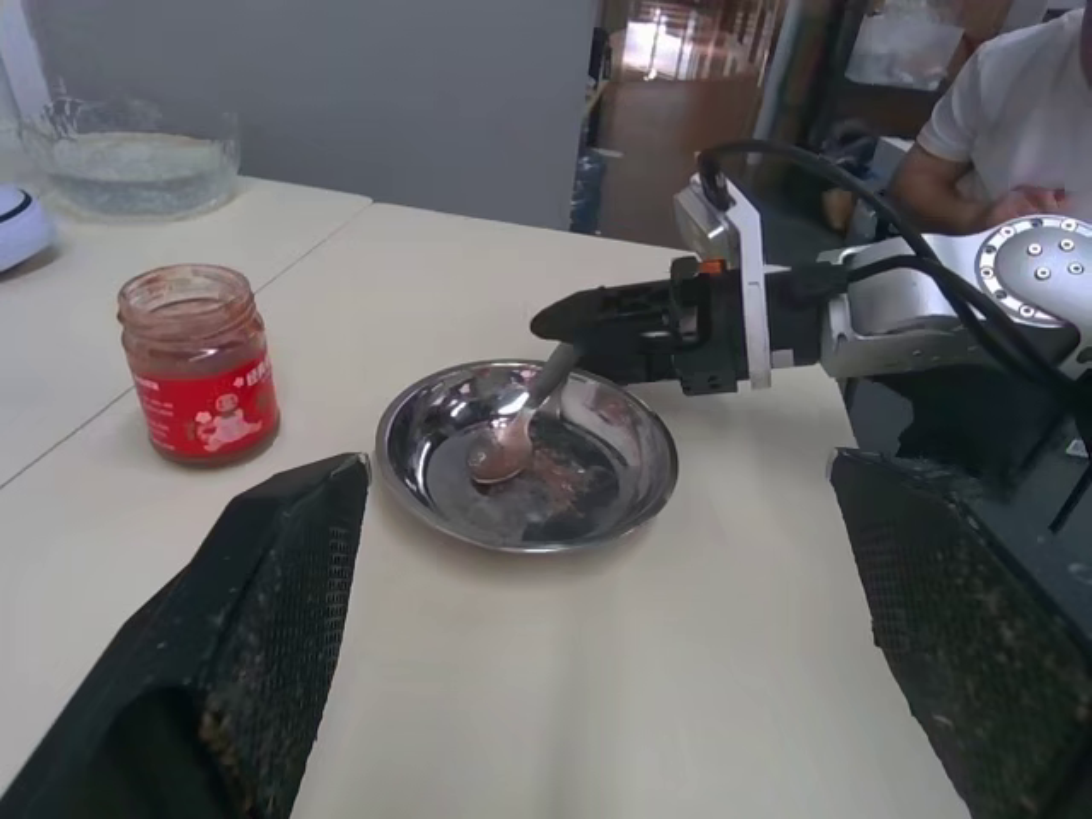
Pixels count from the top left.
[request] Which direction, left or right in the image, do you nudge the spoon at [521, 418] to move it farther from the jam at [198, 365]?
[reply] Right
[request] Does moving the jam at [198, 365] to the image centre require decreasing its x-coordinate?
[reply] No
